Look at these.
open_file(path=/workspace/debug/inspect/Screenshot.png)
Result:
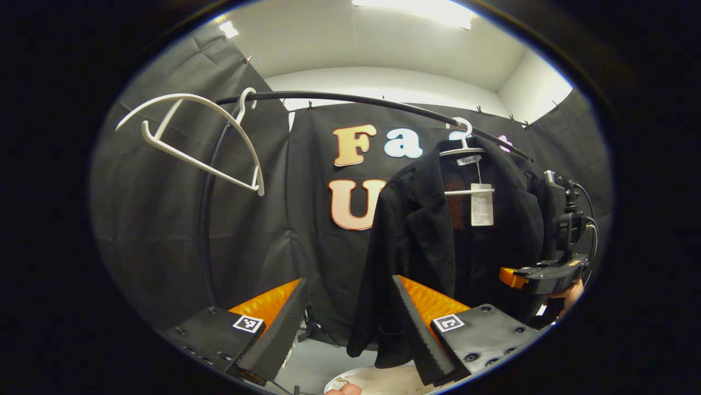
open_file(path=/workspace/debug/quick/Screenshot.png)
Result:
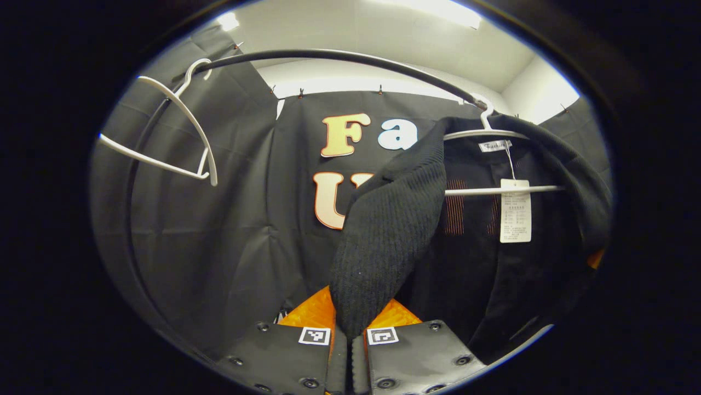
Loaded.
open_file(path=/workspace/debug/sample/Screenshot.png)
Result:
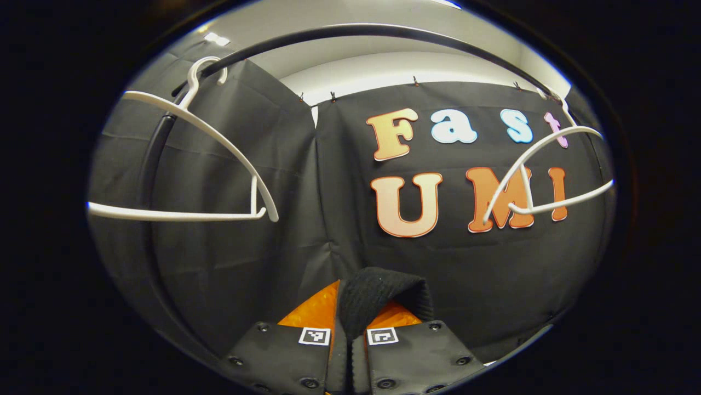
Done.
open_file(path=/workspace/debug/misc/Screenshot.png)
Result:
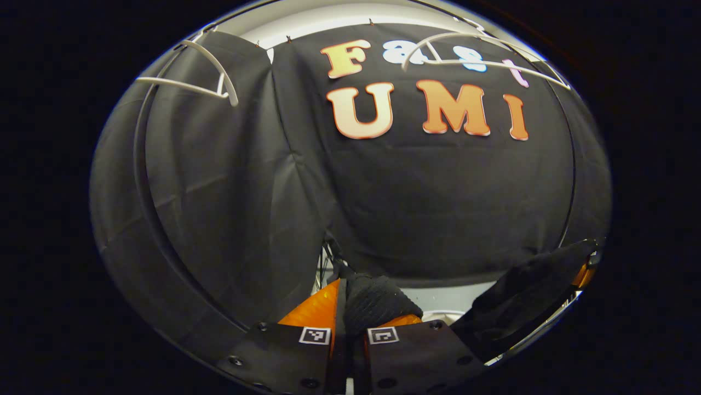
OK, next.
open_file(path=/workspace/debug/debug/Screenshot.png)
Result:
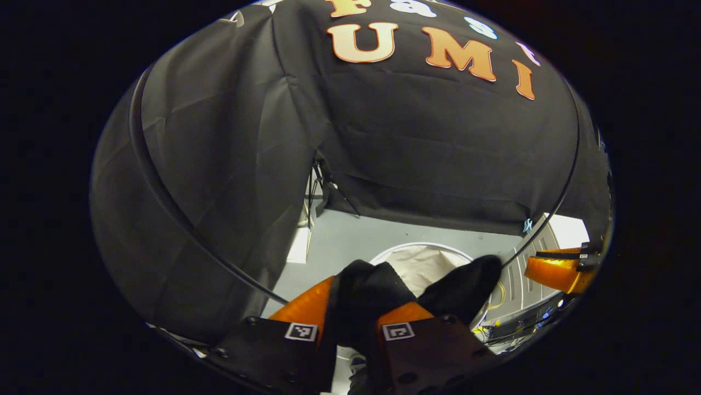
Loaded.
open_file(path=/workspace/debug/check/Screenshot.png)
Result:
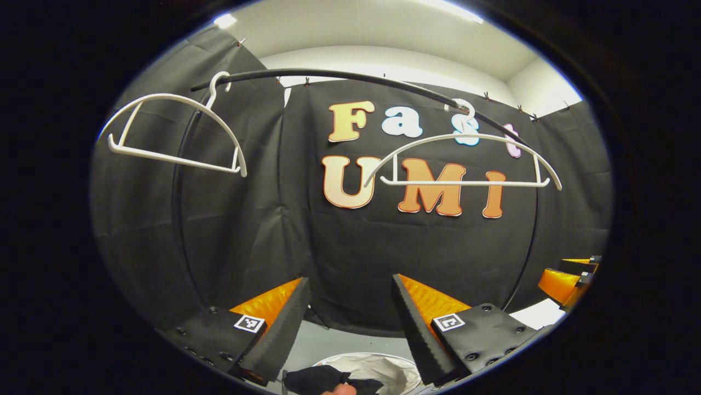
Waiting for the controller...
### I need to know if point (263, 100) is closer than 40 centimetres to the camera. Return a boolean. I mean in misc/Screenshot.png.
False

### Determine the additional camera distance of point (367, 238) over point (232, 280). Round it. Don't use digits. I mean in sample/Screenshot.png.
Forty-three centimetres

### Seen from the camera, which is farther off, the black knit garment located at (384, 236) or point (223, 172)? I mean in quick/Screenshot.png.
Point (223, 172)

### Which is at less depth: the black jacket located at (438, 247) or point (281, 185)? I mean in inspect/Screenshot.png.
The black jacket located at (438, 247)

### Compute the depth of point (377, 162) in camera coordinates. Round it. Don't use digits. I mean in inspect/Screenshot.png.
Ninety-six centimetres

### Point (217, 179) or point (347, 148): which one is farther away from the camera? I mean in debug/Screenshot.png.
Point (347, 148)

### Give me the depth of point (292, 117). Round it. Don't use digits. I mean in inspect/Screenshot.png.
One hundred eighteen centimetres

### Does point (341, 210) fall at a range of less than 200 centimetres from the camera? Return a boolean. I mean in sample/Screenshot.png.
True

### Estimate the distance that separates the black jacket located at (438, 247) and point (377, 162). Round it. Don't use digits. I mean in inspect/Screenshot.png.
Seventy-seven centimetres

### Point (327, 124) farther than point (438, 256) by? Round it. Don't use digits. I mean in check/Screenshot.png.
Nineteen centimetres

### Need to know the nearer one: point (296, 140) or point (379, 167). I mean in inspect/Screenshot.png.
Point (379, 167)

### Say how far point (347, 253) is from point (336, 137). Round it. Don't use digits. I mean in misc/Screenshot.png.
Seventy-four centimetres

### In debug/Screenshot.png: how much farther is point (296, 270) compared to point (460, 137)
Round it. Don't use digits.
Twenty-six centimetres

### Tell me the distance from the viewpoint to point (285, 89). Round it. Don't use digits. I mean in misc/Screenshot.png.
Seventy-four centimetres

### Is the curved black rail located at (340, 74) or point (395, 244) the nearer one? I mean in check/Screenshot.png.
The curved black rail located at (340, 74)

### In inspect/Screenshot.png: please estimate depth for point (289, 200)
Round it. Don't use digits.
One hundred three centimetres

